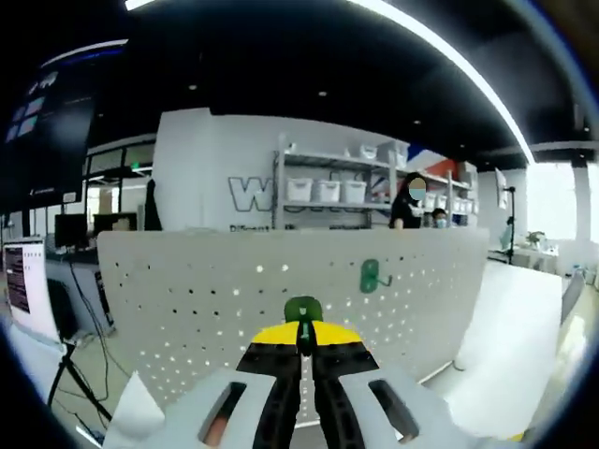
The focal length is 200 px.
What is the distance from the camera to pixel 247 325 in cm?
20.0

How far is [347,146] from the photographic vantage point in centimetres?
288.1

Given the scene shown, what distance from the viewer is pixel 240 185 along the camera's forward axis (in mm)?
2488

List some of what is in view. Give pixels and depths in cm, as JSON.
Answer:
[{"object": "back wall", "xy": [211, 168], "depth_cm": 232.7}, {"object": "shelf rack", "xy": [318, 204], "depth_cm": 224.2}]

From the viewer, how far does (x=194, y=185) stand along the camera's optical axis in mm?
2222

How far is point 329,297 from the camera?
220 millimetres

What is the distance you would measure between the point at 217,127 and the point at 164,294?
2.751m

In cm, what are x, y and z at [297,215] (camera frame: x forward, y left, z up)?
(275.8, 7.2, 18.7)

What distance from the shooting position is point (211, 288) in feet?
0.615

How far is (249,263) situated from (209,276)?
4.6 cm

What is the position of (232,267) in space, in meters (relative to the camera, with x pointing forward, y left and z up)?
(0.191, 0.071, -0.039)

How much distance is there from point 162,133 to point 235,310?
286.8 cm

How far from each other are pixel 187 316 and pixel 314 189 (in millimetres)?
2214

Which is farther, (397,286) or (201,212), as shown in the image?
(201,212)

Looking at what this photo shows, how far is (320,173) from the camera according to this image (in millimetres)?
2780

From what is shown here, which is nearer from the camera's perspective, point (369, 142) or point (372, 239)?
point (372, 239)

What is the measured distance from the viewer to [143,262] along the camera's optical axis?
16.6 cm

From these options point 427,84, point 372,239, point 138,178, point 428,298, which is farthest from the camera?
point 138,178
